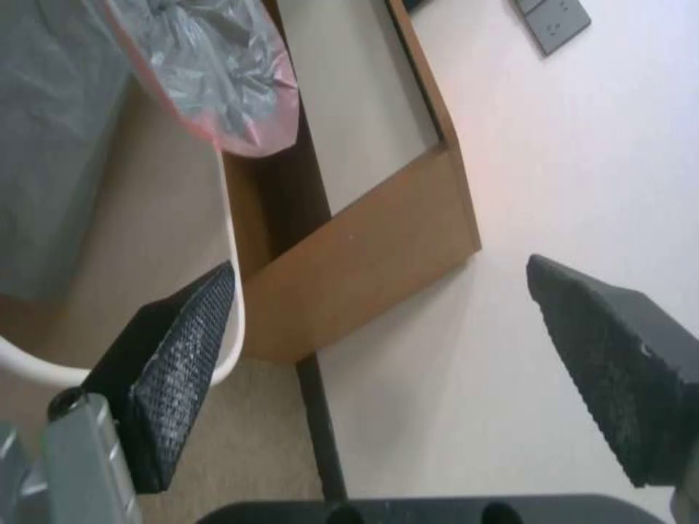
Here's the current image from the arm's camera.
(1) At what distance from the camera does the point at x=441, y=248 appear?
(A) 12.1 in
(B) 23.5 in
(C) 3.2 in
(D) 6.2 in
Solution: B
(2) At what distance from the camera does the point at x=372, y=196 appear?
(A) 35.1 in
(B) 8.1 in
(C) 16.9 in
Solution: C
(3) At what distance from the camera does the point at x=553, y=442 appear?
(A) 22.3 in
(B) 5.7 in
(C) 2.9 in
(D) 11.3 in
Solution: A
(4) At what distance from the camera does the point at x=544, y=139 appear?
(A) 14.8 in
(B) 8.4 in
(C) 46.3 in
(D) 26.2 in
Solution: D
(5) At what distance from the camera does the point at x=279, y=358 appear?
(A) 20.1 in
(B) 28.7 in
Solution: B
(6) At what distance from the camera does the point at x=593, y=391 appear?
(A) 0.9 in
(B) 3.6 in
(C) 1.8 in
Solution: B
